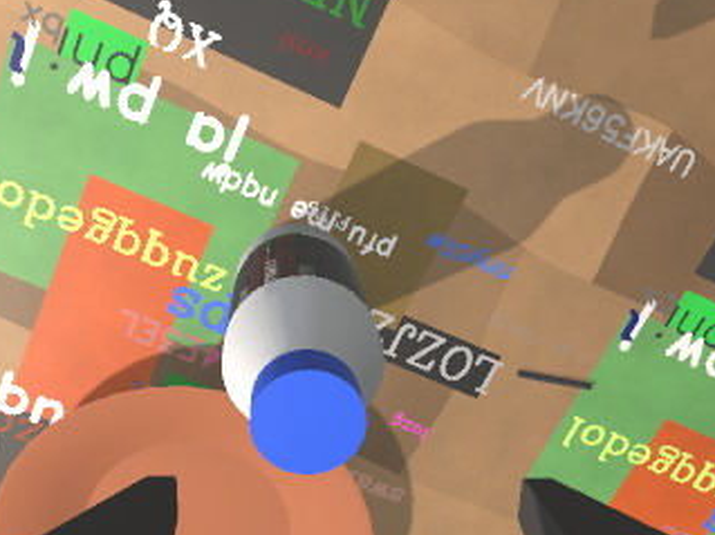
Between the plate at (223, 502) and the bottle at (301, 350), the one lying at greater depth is the plate.
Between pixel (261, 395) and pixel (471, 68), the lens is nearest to pixel (261, 395).
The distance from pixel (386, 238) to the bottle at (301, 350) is 4.4in.
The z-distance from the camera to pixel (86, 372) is 11.7in.
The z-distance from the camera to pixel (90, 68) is 10.4in.
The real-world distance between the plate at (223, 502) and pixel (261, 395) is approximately 6.3in.
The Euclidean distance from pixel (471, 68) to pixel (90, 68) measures 5.6in.
